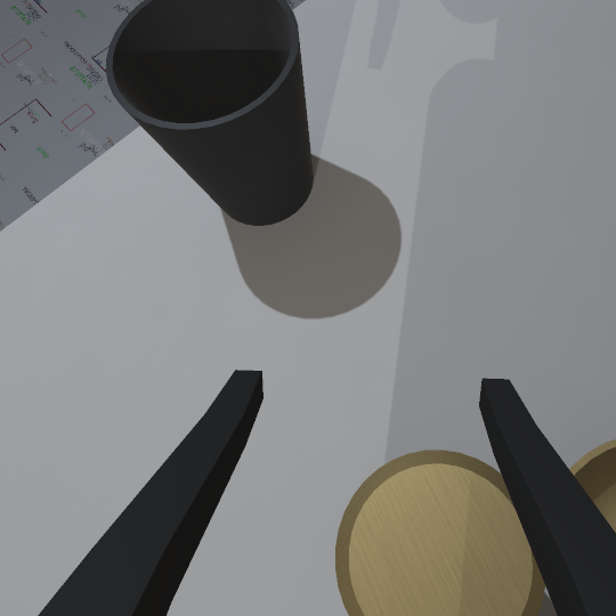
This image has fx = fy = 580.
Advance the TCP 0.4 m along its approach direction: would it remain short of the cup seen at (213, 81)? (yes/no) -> No
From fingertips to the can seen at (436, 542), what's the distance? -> roughly 0.047 m
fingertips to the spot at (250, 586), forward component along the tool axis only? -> 0.051 m forward.
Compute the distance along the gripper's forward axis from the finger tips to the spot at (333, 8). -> About 0.284 m, forward only.
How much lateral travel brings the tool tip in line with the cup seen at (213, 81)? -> Probably 0.087 m to the left.
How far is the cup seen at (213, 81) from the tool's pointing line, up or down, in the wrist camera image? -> Jog 0.085 m up.
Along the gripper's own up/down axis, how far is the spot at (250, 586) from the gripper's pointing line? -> That's 0.133 m down, gripper frame.
